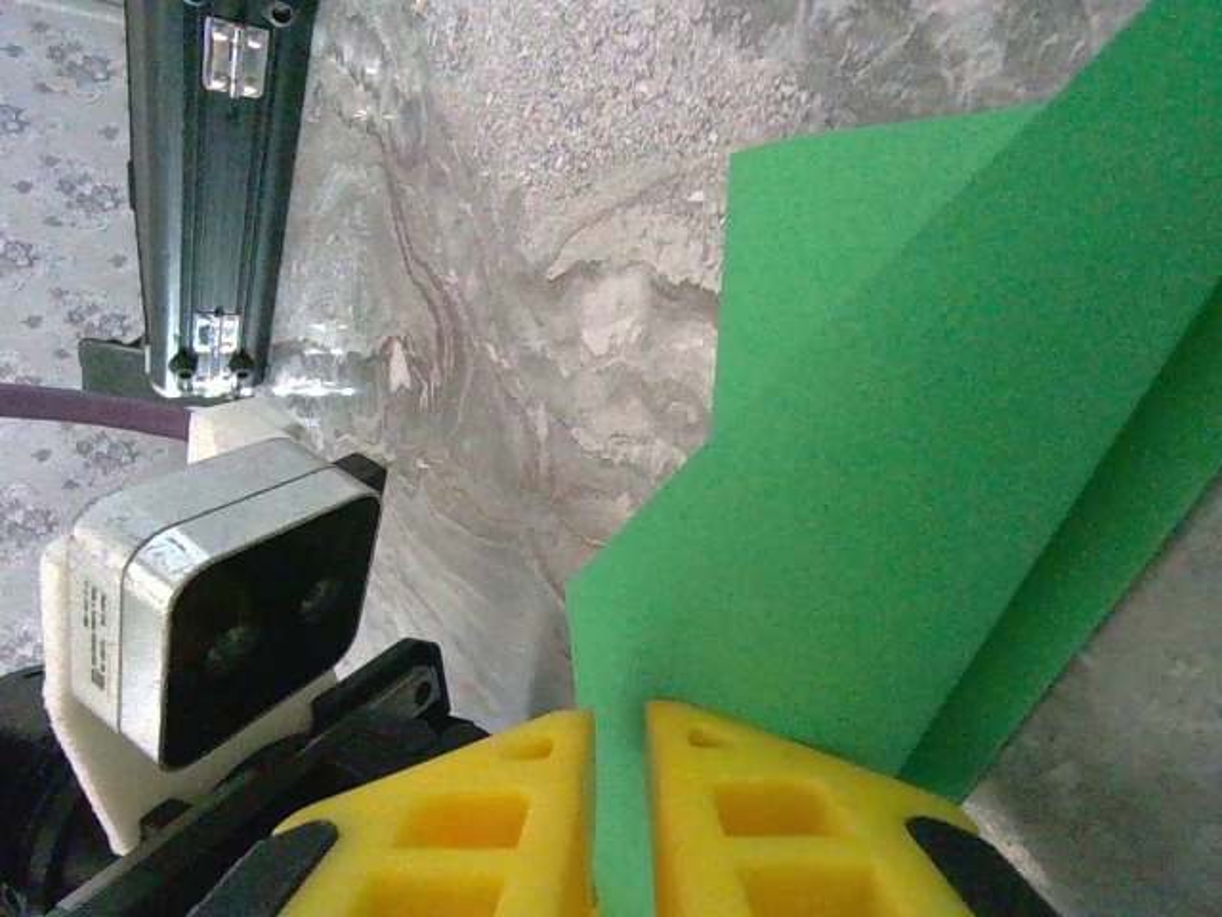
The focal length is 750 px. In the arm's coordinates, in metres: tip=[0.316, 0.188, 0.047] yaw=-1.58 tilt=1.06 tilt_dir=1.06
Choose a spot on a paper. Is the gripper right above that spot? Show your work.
Paper: at (898, 440)
Going straight down, the gripper lands at: (644, 735)
Error right in the picture ≈ 0.033 m
Error up in the picture ≈ 0.037 m
Picture right, in the arm's axes = (cos(yaw), sin(yaw)) = (cos(-1.58), sin(-1.58)) = (-0.009, -1.000)
Picture up, in the arm's axes = (-sin(yaw), cos(yaw)) = (1.000, -0.009)
Move = error right * picture right + error up * picture up = 0.033 * (-0.009, -1.000) + 0.037 * (1.000, -0.009) = (0.037, -0.033) m
New position = tip + move = (0.316, 0.188) + (0.037, -0.033) = (0.353, 0.155) m
Distance to move = sqrt(0.037^2 + (-0.033)^2) = 0.050 m
Lined up (within 0.02 m)? 0.050 >= 0.02, so no
